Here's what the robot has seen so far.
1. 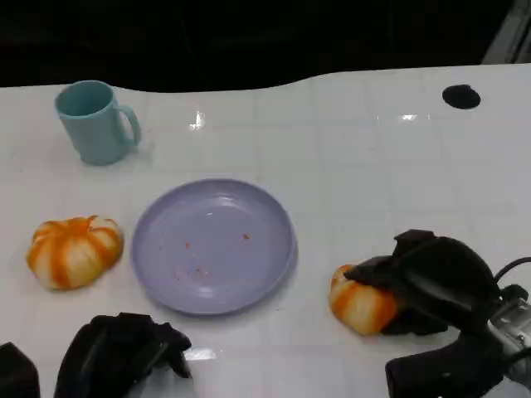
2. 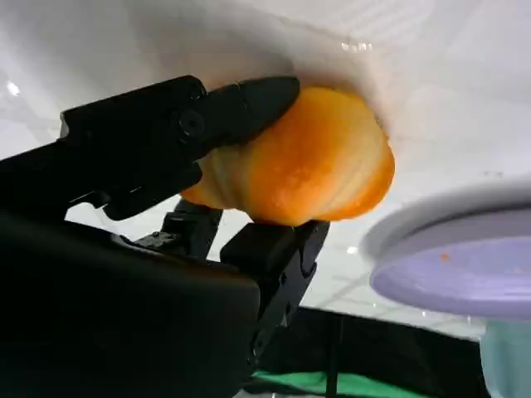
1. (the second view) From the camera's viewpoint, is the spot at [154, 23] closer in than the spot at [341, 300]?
yes
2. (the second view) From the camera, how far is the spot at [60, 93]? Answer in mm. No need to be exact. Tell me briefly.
The range from the camera to the spot at [60, 93] is 154 mm.
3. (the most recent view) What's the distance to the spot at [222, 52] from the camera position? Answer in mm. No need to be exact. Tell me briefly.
The camera is separated from the spot at [222, 52] by 122 mm.
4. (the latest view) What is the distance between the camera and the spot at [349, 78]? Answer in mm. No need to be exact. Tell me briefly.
Seen from the camera, the spot at [349, 78] lies at a depth of 123 mm.
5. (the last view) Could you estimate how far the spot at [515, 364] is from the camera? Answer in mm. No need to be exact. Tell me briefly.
The spot at [515, 364] sits 365 mm from the camera.
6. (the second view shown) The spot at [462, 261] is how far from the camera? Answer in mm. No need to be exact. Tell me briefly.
The distance between the lens and the spot at [462, 261] is 248 mm.
